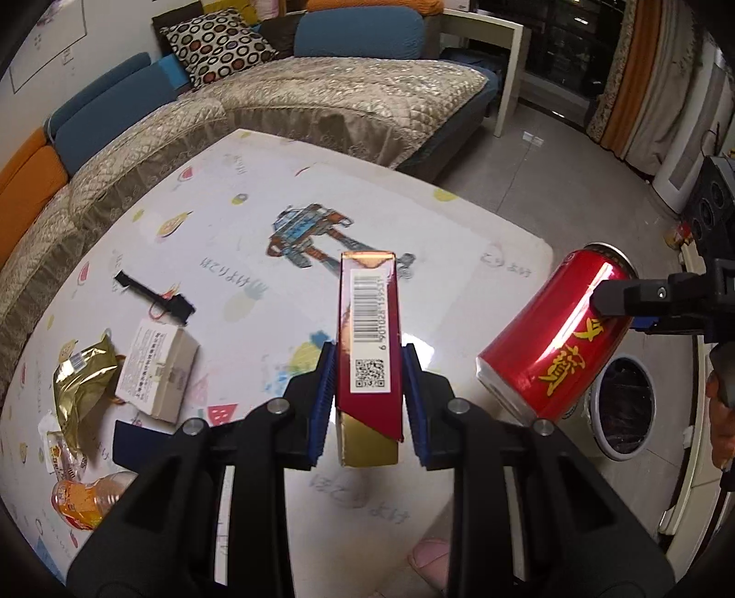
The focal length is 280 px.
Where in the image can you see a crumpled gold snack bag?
(81,387)

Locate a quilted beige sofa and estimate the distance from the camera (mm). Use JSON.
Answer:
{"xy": [322, 92], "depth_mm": 694}

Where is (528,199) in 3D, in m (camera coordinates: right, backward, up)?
(0.703, -1.073, 0.389)

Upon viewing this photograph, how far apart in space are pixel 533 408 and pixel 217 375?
0.850 ft

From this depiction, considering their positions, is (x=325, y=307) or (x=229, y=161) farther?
(x=229, y=161)

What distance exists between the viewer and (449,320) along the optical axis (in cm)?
26.8

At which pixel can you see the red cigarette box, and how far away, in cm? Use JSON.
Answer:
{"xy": [369, 341], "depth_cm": 9.8}

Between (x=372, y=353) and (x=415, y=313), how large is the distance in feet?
0.60

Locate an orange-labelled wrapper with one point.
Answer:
(78, 499)

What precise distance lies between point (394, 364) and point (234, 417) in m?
0.20

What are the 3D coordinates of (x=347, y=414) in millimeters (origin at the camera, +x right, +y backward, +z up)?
(-8, -90, -43)

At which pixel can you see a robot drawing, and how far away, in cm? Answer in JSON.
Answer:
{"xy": [308, 235], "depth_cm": 33.1}

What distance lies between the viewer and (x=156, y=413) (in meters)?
0.18

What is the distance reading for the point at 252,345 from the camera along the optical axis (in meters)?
0.25

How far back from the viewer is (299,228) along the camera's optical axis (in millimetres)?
338

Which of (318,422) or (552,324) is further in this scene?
(552,324)

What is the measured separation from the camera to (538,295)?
5.30 inches

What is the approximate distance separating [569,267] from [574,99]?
3.94 meters

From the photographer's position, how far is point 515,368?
0.374ft

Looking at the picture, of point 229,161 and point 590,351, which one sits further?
point 229,161

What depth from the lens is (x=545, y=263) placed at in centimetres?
30.9

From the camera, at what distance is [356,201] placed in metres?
0.36

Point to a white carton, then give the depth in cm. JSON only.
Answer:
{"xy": [156, 368], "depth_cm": 19.4}
